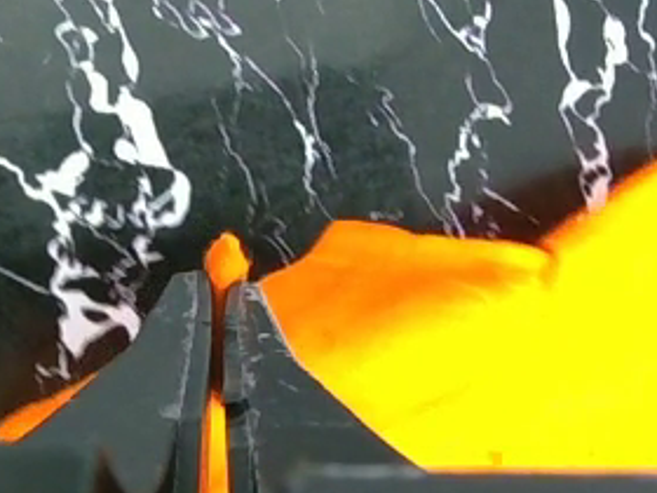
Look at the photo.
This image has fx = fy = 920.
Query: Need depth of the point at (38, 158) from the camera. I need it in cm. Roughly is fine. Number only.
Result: 31
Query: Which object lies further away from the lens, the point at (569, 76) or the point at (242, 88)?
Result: point at (569, 76)
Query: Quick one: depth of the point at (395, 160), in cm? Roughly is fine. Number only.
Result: 36
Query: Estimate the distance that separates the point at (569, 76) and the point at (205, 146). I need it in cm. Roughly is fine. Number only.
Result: 17
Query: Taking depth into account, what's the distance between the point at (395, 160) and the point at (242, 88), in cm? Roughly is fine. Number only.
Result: 7
